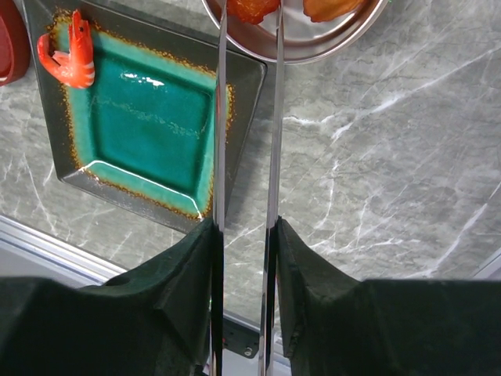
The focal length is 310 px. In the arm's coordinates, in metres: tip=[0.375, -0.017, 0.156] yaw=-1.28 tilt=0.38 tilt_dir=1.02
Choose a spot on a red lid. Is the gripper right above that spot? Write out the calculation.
Red lid: at (14, 42)
Where the gripper would land: (295, 117)
Offset right in the picture ≈ -0.260 m
Offset up in the picture ≈ 0.053 m
Picture right, in the arm's axes = (cos(yaw), sin(yaw)) = (cos(-1.28), sin(-1.28)) = (0.287, -0.958)
Picture up, in the arm's axes = (-sin(yaw), cos(yaw)) = (0.958, 0.287)
Move = offset right × picture right + offset up × picture up = -0.260 × (0.287, -0.958) + 0.053 × (0.958, 0.287) = (-0.024, 0.264) m
Goal = tip + move = (0.375, -0.017) + (-0.024, 0.264) = (0.351, 0.247) m
Length of the move = √((-0.024)² + 0.264²) = 0.265 m
Lined up (within 0.02 m)? 0.265 ≥ 0.02, so no
